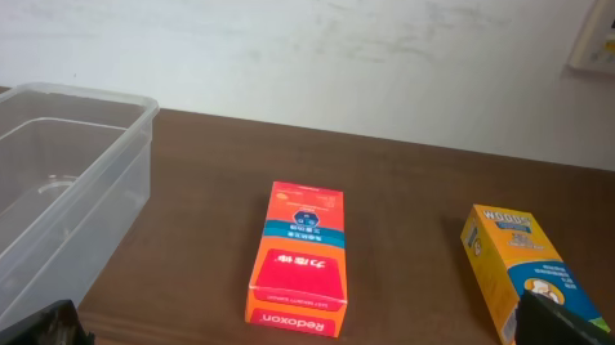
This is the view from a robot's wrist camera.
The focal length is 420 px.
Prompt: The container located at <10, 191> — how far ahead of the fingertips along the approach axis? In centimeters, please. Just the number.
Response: 26.9

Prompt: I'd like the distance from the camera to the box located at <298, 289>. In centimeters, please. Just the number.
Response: 28.6

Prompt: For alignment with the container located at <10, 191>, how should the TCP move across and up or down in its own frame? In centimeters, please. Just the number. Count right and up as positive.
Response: (-25.3, -10.7)

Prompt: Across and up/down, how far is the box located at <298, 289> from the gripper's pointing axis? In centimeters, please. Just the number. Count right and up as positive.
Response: (1.1, -12.2)

